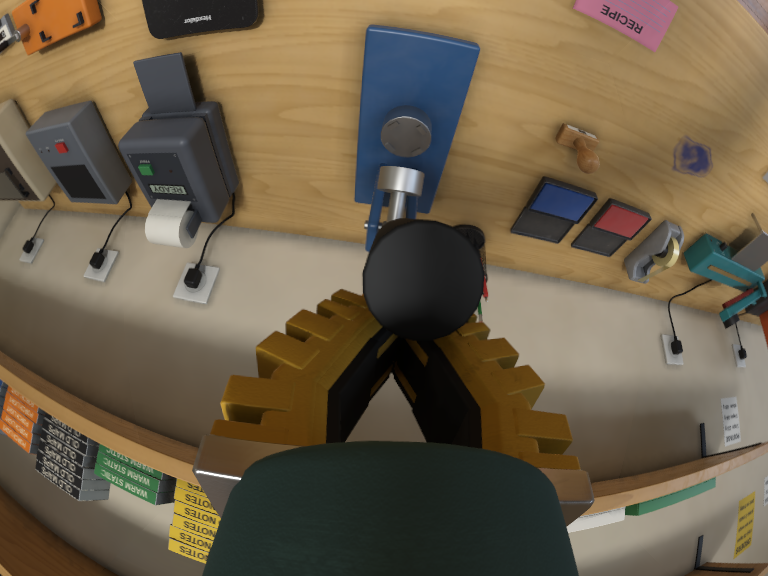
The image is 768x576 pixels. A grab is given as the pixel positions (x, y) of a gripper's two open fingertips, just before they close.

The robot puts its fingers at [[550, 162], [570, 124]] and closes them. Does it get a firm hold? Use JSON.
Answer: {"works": false, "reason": "misses"}

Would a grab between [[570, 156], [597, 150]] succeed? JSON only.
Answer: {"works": true}

